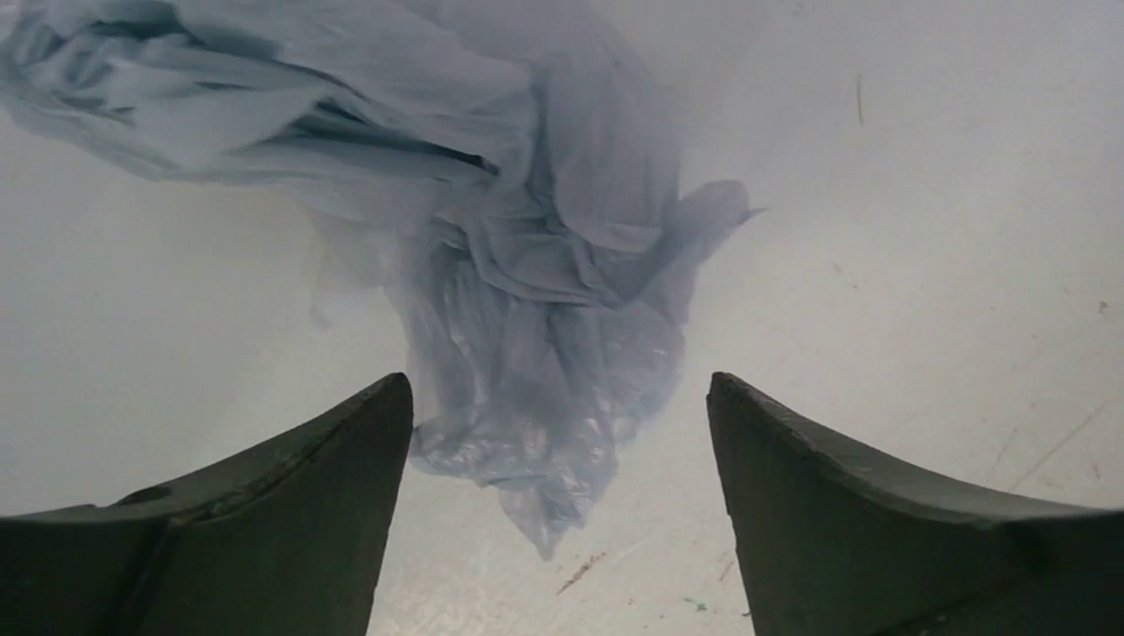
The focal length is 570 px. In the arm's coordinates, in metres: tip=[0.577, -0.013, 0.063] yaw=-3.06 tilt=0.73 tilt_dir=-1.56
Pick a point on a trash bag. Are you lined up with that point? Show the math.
Trash bag: pixel (455, 122)
Where the gripper would land if lowered straight down: (552, 356)
Error right in the picture ≈ -0.029 m
Error up in the picture ≈ 0.073 m
Picture right, in the arm's axes = (cos(yaw), sin(yaw)) = (cos(-3.06), sin(-3.06)) = (-0.997, -0.082)
Picture up, in the arm's axes = (-sin(yaw), cos(yaw)) = (0.082, -0.997)
Move = error right × picture right + error up × picture up = -0.029 × (-0.997, -0.082) + 0.073 × (0.082, -0.997) = (0.035, -0.070) m
Goal = tip + move = (0.577, -0.013) + (0.035, -0.070) = (0.612, -0.083) m
Length of the move = √(0.035² + (-0.070)²) = 0.078 m
Lined up (within 0.02 m)? 0.078 ≥ 0.02, so no
